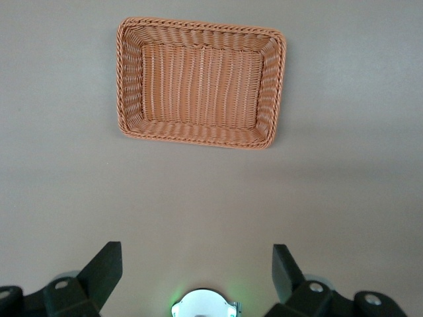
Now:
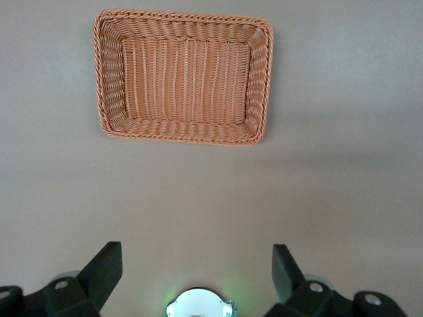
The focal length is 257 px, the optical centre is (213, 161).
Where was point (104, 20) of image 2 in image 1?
[127, 27]
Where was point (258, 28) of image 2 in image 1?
[271, 38]
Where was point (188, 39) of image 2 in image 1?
[204, 47]
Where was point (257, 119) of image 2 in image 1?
[268, 124]
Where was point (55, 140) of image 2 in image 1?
[72, 139]
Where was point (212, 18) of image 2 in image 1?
[229, 28]
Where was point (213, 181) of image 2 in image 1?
[222, 183]
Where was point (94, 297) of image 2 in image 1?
on the gripper
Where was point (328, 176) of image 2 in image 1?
[334, 181]
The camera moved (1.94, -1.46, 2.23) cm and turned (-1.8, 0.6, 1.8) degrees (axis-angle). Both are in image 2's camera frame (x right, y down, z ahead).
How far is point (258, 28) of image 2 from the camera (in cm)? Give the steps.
Match in image 1: (271, 38)
Lens distortion: small
With the camera's turn undone = (271, 38) rotated by (1.8, -0.6, -1.8) degrees = (265, 26)
Shift in x = 265 − 258 = 7 px, too small to triangulate
Depth ≈ 48.1 cm
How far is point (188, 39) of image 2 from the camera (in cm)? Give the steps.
Match in image 1: (204, 47)
Lens distortion: small
With the camera's turn undone = (204, 47) rotated by (1.8, -0.6, -1.8) degrees = (197, 38)
Shift in x = 197 − 188 = 9 px, too small to triangulate
Depth ≈ 53.4 cm
